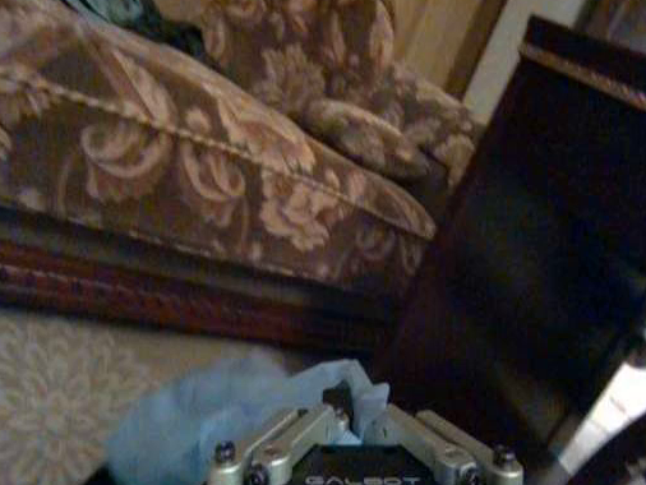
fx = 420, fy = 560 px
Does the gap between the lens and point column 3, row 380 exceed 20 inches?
Yes.

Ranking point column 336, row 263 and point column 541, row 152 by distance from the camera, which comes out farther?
Point column 336, row 263.

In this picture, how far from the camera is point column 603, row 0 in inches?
86.4 inches.

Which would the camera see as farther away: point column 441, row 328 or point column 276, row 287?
Point column 276, row 287.

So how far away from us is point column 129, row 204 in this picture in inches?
28.6 inches.

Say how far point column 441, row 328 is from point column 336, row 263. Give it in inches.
12.7 inches.

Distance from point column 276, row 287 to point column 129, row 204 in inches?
16.9 inches.

